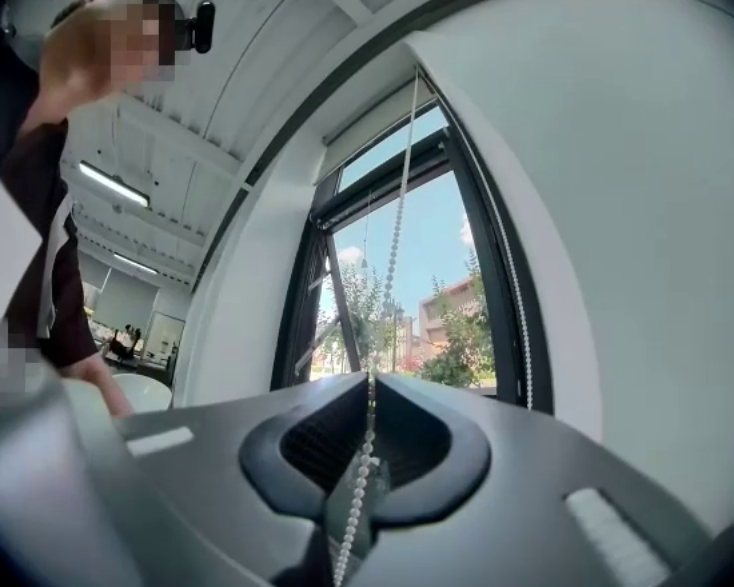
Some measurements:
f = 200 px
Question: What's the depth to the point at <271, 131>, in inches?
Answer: I'd estimate 42 in.

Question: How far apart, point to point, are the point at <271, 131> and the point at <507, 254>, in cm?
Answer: Close to 158 cm.

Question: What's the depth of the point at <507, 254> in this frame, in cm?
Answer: It's about 28 cm away.

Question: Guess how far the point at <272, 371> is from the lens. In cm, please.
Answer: It's about 64 cm away.

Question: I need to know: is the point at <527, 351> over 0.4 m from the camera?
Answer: No.

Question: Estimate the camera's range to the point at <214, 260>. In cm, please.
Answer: It's 268 cm away.

